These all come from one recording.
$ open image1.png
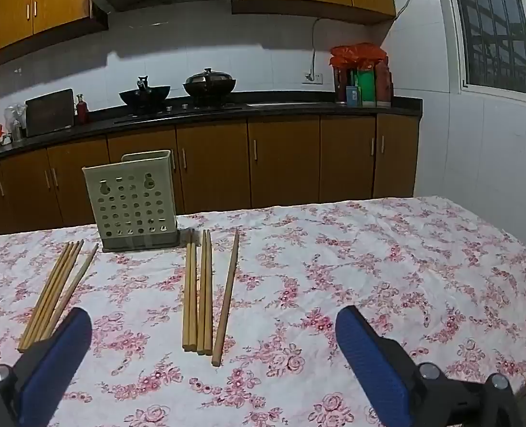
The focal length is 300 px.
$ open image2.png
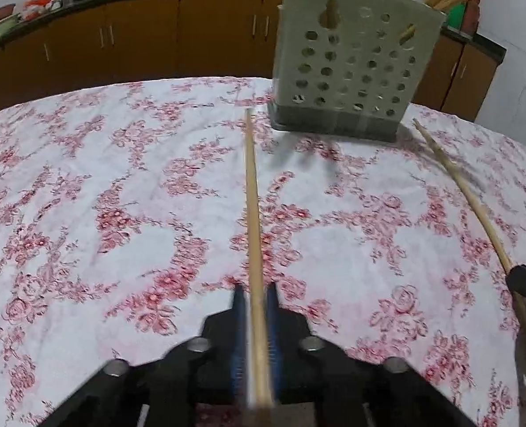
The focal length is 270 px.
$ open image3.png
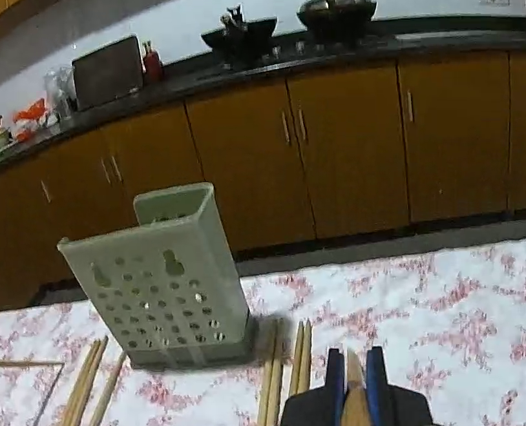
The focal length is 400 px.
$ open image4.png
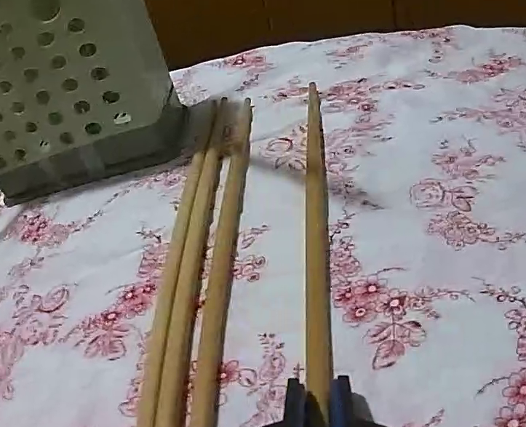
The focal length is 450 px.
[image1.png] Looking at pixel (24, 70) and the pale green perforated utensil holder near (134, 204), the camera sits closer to the pale green perforated utensil holder near (134, 204).
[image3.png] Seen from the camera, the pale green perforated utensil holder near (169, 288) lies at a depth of 30 cm.
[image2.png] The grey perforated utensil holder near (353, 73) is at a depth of 19 cm.
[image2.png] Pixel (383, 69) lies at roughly 19 cm from the camera.
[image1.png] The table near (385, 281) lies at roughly 36 cm from the camera.
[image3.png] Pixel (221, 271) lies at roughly 30 cm from the camera.
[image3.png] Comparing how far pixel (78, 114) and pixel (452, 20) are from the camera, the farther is pixel (78, 114).
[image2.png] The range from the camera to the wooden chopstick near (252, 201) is 17 cm.
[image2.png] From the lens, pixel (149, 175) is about 18 cm away.
